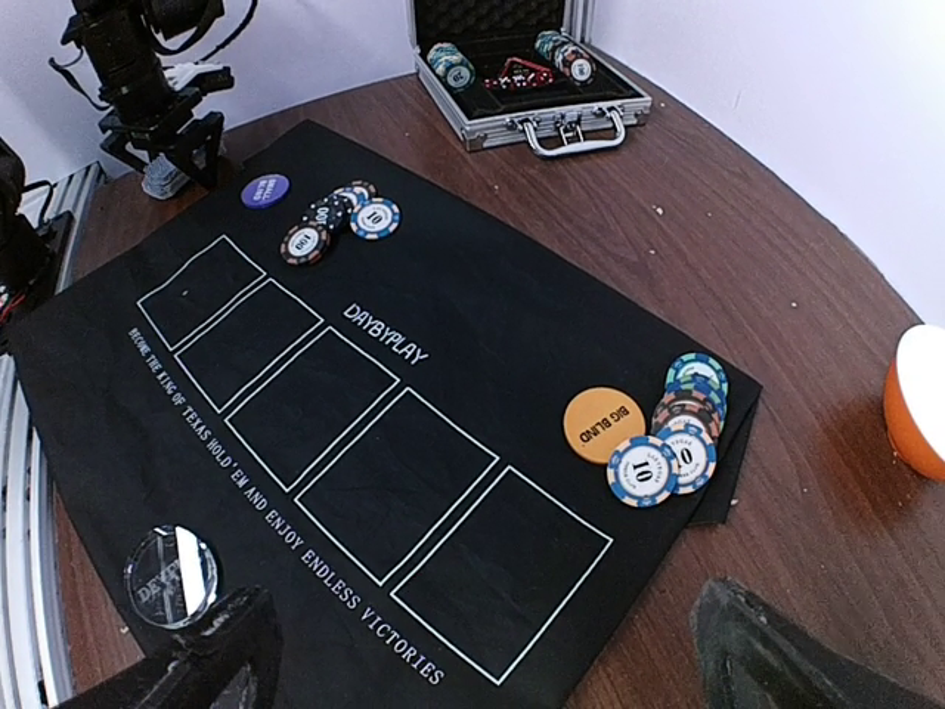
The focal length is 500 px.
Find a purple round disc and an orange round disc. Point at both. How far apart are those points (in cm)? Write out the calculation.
Purple round disc: at (267, 191), depth ≈ 41.4 cm
Orange round disc: at (601, 417), depth ≈ 28.3 cm
Difference across the image ≈ 32.1 cm
Depth difference = 41.4 − 28.3 = 13.1 cm
Total distance = √(difference across the image² + depth difference²) = √(32.1² + 13.1²) = 34.7 cm
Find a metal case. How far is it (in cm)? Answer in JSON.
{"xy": [617, 110], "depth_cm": 44.8}
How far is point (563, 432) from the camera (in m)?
0.282
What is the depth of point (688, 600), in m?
0.226
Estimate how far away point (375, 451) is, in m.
0.277
